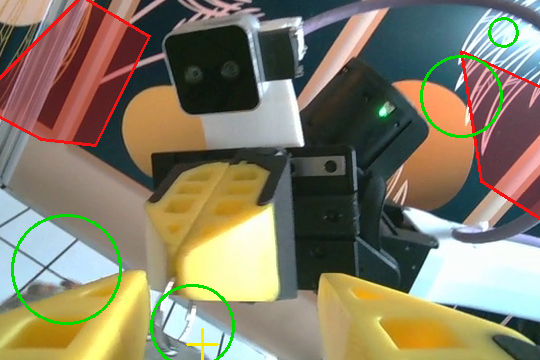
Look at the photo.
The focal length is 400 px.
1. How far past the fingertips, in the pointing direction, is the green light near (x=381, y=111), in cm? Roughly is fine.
16
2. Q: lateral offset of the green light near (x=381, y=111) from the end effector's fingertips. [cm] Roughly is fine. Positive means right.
9
